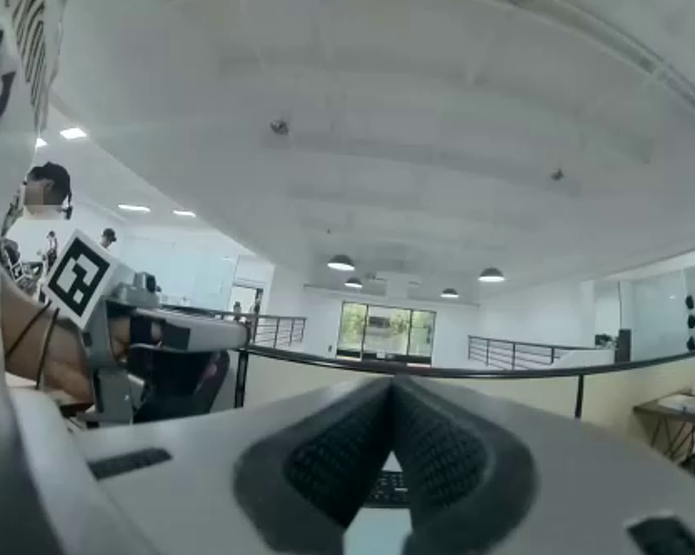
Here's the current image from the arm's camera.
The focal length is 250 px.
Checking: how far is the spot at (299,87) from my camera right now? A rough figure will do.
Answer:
2.5 meters
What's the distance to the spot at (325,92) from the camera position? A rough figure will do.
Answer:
2.5 meters
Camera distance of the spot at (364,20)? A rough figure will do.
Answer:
1.6 meters
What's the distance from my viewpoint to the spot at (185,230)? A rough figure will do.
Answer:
6.2 meters
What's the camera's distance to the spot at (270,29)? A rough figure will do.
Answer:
1.8 meters
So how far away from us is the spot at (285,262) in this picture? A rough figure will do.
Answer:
6.3 meters
